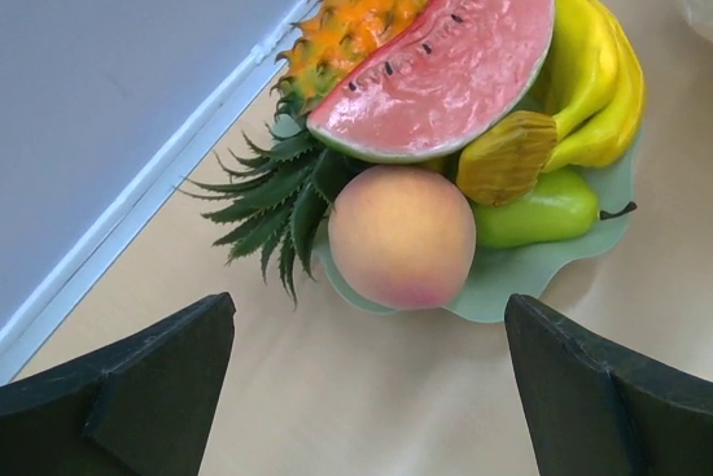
Swinging the camera left or right would put the green pear-like fruit at (559,209) closer to the centre of view. Which is it? -> right
Listing them left to right as the camera sees them, which should I name first, the peach or the green pear-like fruit at (559,209)? -> the peach
Someone sees this photo directly on a screen. Which half, left or right, should they look at to find the part of the pale green scalloped bowl at (521,270)? -> right
